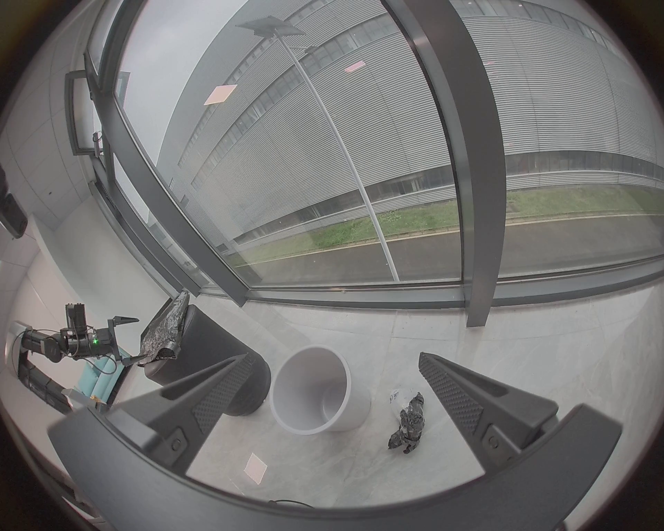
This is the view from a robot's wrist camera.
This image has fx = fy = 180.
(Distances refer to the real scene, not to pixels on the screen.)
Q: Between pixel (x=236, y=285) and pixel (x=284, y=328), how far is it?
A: 58.1 centimetres
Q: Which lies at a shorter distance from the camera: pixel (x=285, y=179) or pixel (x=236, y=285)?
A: Pixel (x=285, y=179)
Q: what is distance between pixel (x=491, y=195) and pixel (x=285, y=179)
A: 56.7 centimetres
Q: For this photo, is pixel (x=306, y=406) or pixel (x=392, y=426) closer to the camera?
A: Pixel (x=392, y=426)
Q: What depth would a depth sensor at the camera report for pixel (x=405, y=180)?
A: 43.2 centimetres
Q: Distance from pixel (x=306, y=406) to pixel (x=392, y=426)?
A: 26.5 centimetres
